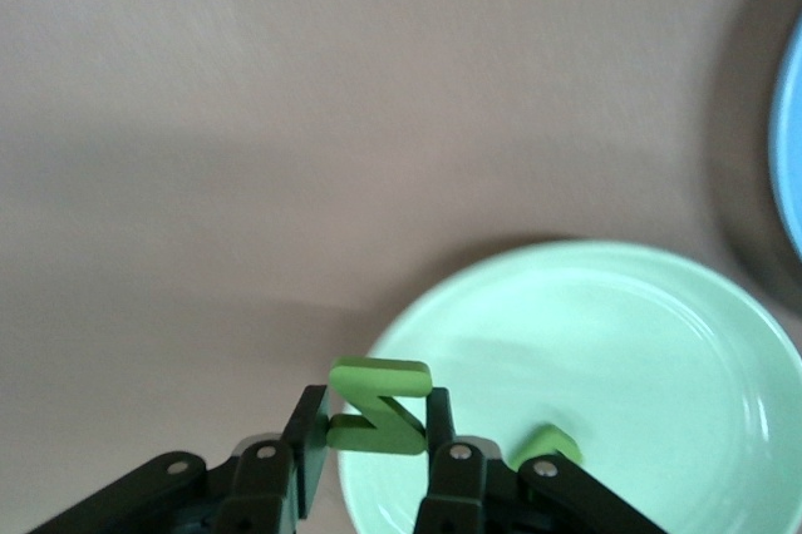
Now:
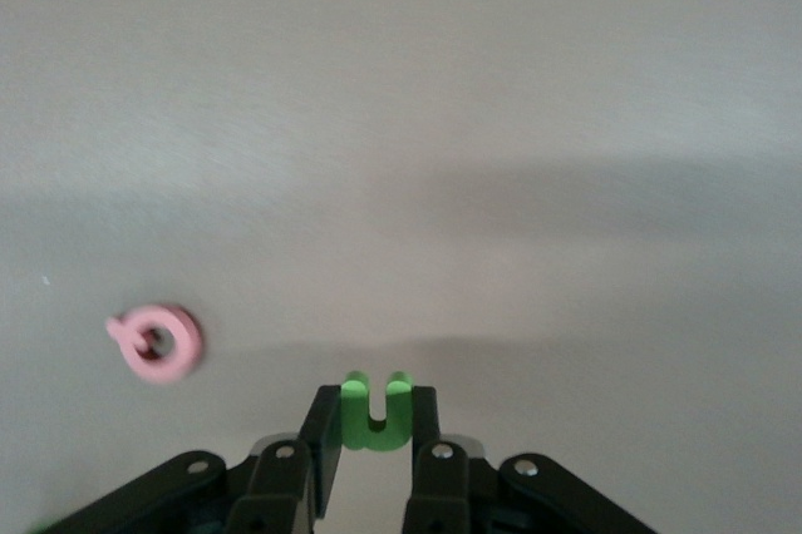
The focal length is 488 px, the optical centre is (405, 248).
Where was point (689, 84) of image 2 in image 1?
out of view
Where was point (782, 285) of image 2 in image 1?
out of view
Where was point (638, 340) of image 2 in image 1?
out of view
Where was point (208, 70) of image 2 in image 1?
out of view
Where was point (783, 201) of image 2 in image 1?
out of view
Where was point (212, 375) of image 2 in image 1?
out of view
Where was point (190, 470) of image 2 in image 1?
on the gripper
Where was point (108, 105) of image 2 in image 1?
out of view
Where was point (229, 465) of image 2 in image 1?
on the gripper
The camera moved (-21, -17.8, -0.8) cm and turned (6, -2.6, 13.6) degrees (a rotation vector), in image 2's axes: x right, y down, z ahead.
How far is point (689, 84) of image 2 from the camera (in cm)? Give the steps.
In image 1: out of view, so can't triangulate
Depth ≈ 18.9 cm
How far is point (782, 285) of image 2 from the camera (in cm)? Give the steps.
In image 1: out of view, so can't triangulate
Depth ≈ 19.8 cm
